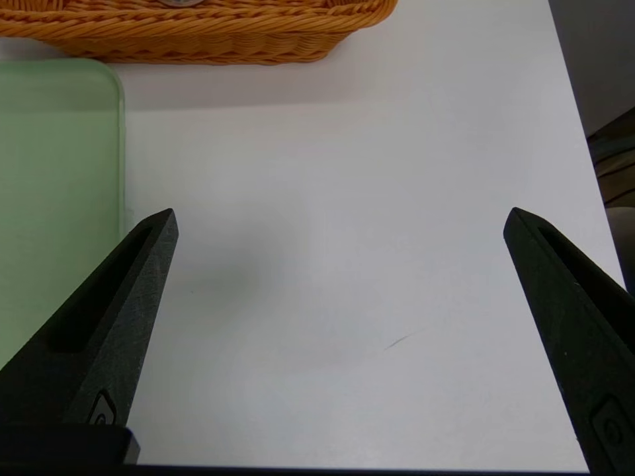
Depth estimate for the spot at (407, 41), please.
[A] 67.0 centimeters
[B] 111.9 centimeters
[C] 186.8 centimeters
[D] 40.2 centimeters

D

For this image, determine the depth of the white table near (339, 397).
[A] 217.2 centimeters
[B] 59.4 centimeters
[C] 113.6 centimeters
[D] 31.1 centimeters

D

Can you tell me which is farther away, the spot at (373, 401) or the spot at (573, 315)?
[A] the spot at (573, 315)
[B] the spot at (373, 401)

B

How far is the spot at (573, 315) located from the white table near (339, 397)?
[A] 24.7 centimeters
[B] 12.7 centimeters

A

